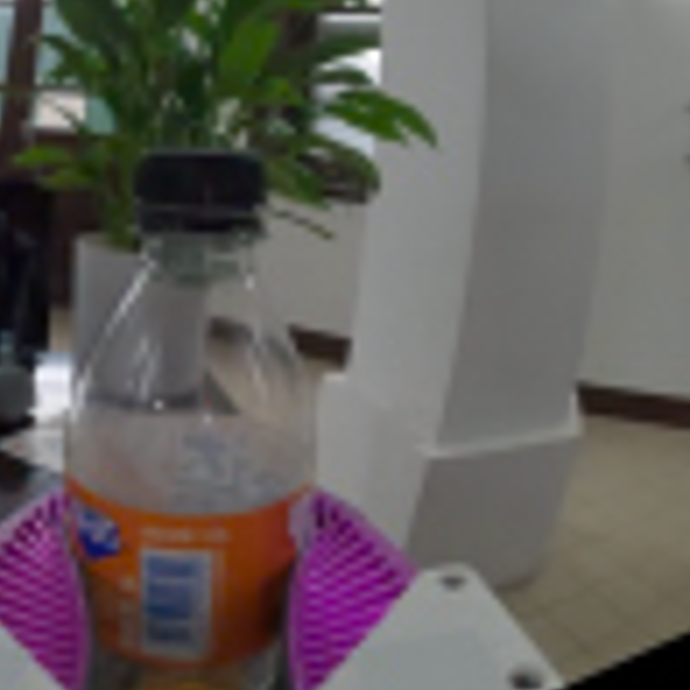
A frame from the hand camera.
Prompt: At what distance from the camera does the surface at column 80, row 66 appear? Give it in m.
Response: Roughly 0.58m

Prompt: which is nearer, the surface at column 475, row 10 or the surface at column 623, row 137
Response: The surface at column 475, row 10

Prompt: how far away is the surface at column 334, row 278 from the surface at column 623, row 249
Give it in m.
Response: Roughly 1.58m

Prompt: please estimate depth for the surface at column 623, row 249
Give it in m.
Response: Roughly 2.74m

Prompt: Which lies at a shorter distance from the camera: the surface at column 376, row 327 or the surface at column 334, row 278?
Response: The surface at column 376, row 327

